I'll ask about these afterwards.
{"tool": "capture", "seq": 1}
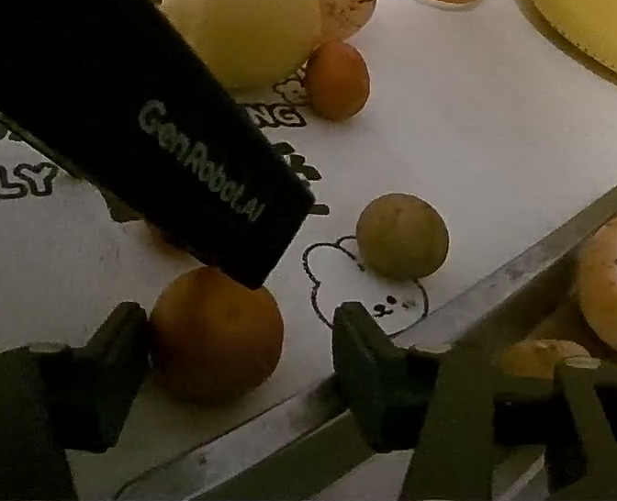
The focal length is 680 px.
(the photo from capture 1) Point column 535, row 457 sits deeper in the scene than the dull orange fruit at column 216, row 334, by 3 centimeters.
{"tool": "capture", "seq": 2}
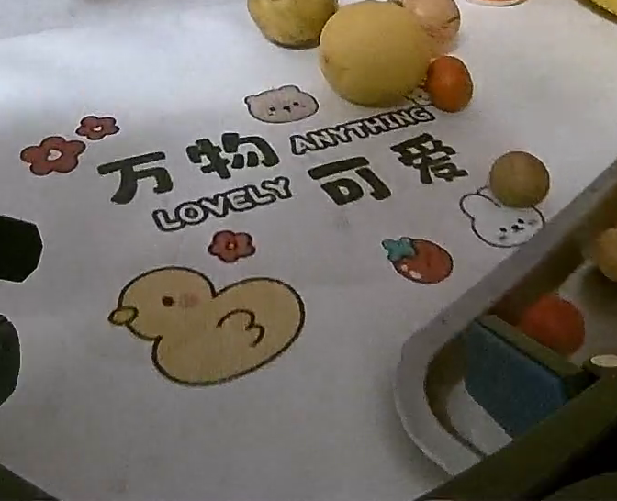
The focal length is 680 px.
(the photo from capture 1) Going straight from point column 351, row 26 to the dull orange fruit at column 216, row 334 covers 20 centimeters.
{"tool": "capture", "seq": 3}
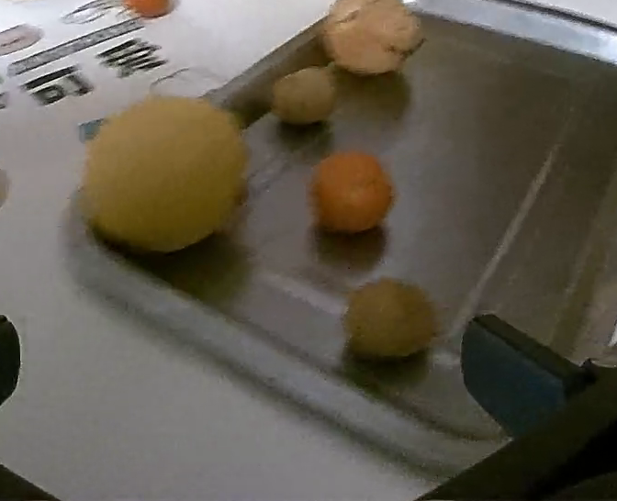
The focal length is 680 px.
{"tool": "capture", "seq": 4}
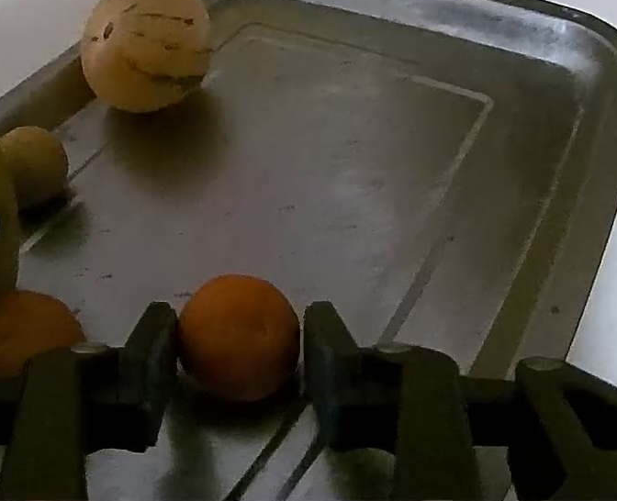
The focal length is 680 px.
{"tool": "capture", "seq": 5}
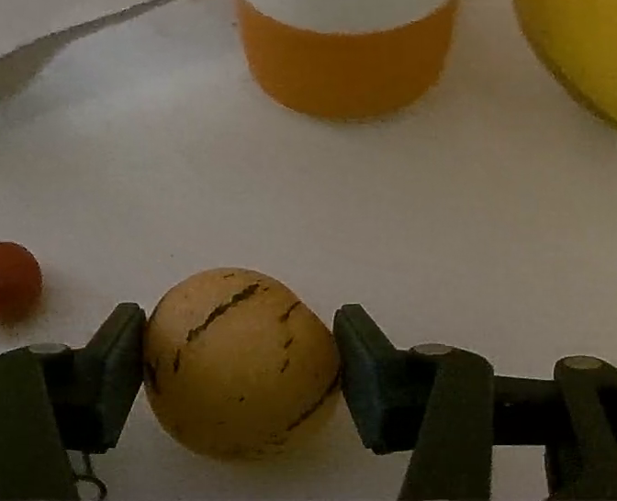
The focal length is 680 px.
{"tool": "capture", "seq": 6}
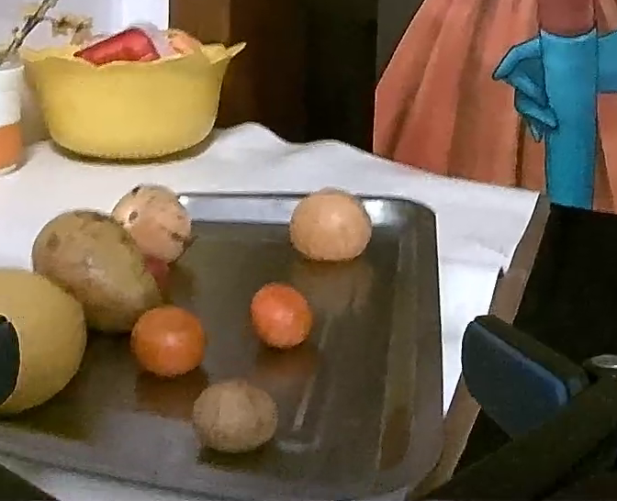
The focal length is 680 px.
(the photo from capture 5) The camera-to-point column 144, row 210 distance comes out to 22 centimeters.
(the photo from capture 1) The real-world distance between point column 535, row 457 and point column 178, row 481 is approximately 10 centimeters.
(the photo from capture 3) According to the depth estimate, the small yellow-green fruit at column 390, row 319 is 22 centimeters from the camera.
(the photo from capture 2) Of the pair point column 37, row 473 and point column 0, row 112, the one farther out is point column 0, row 112.
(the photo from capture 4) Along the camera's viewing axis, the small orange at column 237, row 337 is 14 centimeters out.
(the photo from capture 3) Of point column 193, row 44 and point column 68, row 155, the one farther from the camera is point column 193, row 44.
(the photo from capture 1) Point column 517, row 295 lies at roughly 21 centimeters from the camera.
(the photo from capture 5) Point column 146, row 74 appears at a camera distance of 26 centimeters.
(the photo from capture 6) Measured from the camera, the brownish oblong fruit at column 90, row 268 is 30 centimeters away.
